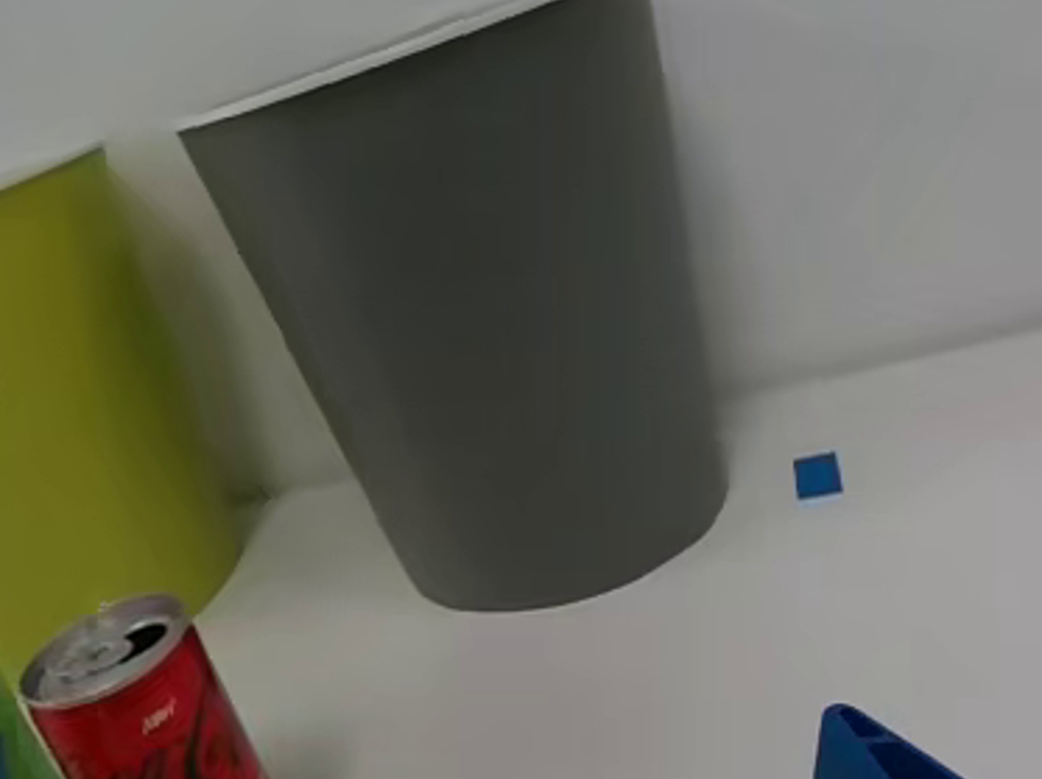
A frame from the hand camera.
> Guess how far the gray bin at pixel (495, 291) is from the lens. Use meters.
About 0.399 m.
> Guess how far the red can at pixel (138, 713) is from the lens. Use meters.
About 0.293 m.
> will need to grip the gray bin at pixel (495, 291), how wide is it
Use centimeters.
About 16.1 cm.
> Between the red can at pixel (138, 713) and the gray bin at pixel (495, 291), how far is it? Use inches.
About 7.7 in.
